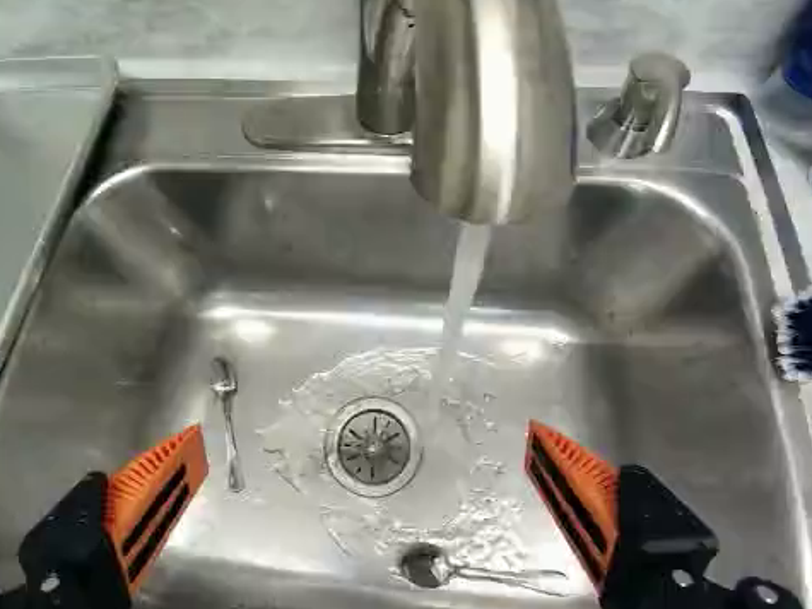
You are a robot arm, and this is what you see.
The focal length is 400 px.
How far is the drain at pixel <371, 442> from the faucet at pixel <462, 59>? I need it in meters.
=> The distance from the drain at pixel <371, 442> to the faucet at pixel <462, 59> is 0.397 meters.
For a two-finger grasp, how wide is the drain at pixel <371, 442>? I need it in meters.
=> In reality, the drain at pixel <371, 442> is 0.104 meters wide.
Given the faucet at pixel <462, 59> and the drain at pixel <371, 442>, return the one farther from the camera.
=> Comparing how far the faucet at pixel <462, 59> and the drain at pixel <371, 442> are from the camera, the farther is the drain.
